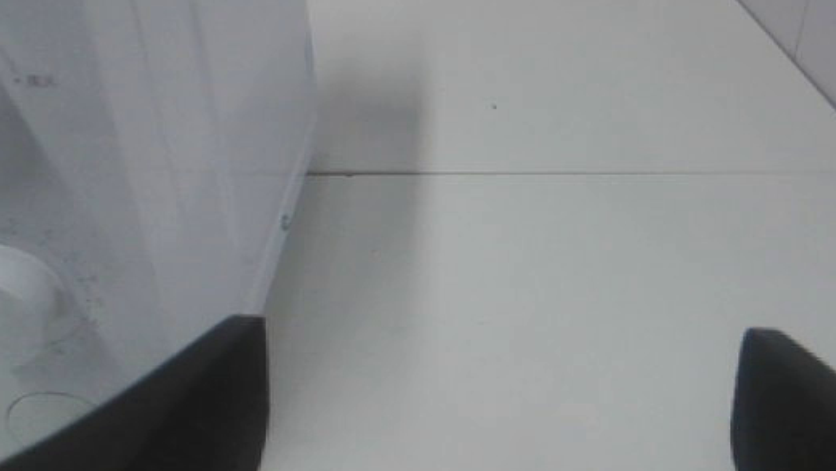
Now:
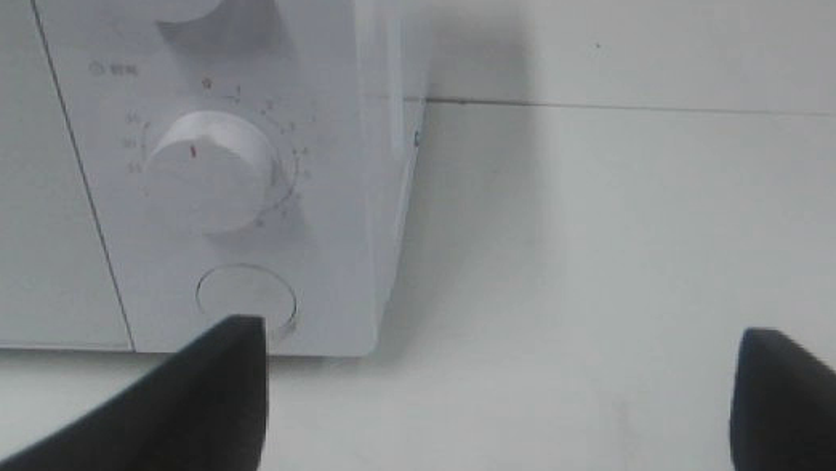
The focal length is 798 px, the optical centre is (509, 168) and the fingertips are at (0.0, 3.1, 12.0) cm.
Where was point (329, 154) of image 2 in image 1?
[119, 279]
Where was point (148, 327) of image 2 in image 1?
out of view
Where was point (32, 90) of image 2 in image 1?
out of view
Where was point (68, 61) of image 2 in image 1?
out of view
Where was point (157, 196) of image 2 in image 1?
out of view
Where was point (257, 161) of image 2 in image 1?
[31, 295]
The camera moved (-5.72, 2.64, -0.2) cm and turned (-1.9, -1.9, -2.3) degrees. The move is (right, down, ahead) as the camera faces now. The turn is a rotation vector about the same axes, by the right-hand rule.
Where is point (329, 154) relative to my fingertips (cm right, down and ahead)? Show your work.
Match in image 1: (119, 279)
Lens distortion: small
Corrected for the turn = (119, 279) rotated by (1.9, 1.9, 2.3) degrees = (149, 236)
Disparity in x = 149 - 329 = -180 px
Pixels from centre = 149 - 509 = -360 px
Depth = (focal length * move right - pixels from centre * move ahead) / disparity = (798 * (-5.72) - (-360) * (-0.2)) / (-180) = (-4564.56 - 72) / (-180) = -4636.56 / (-180) = 25.8 cm
Right of the camera = (x - centre x) * depth / focal length = (329 - 509) * 25.8 / 798 = -5.8 cm
Down from the camera = (y - centre y) * depth / focal length = (154 - 168) * 25.8 / 798 = -0.5 cm
Offset = (right, down, depth) - fingertips = (-5.8, -0.5, 25.8) - (0.0, 3.1, 12.0) = (-5.8, -3.6, 13.8) cm
If I closed now, would that point be between the fingertips? no
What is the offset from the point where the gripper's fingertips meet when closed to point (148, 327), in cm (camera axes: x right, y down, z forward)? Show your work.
Match in image 1: out of view, so can't triangulate
Depth by eye ≈ 30.5 cm
Right of the camera = (x - centre x) * depth / focal length = (148 - 509) * 30.5 / 798 = -13.8 cm
Down from the camera = (y - centre y) * depth / focal length = (327 - 168) * 30.5 / 798 = 6.1 cm
Offset = (right, down, depth) - fingertips = (-13.8, 6.1, 30.5) - (0.0, 3.1, 12.0) = (-13.8, 3.0, 18.5) cm
If I closed now, would that point be between the fingertips? no
